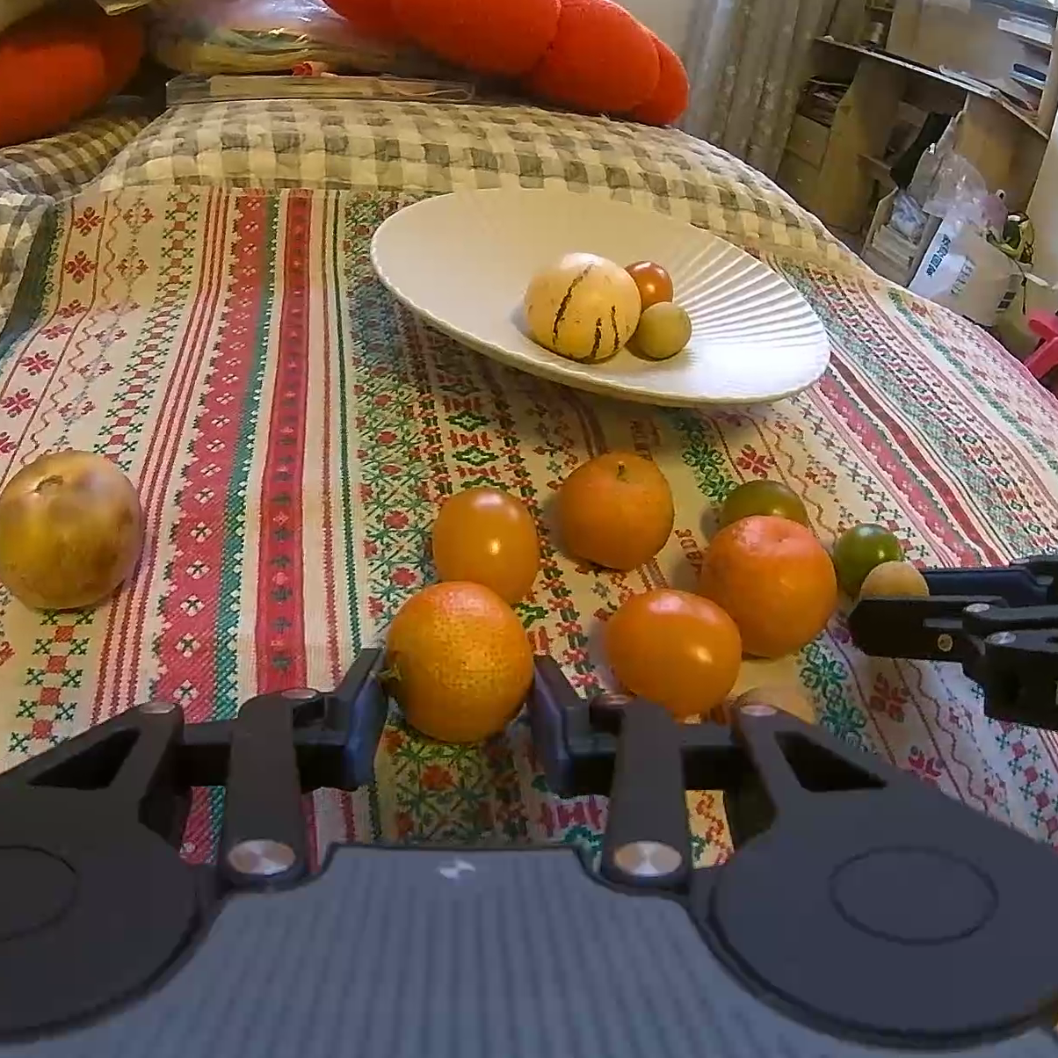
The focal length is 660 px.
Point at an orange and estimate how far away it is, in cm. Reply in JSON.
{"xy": [458, 647], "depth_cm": 13.4}
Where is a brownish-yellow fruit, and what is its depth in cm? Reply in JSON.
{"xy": [68, 520], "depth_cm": 15.7}
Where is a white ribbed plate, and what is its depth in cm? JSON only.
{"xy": [458, 258], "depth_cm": 30.4}
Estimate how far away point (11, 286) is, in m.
0.250
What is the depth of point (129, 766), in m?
0.074
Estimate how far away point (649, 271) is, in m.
0.296
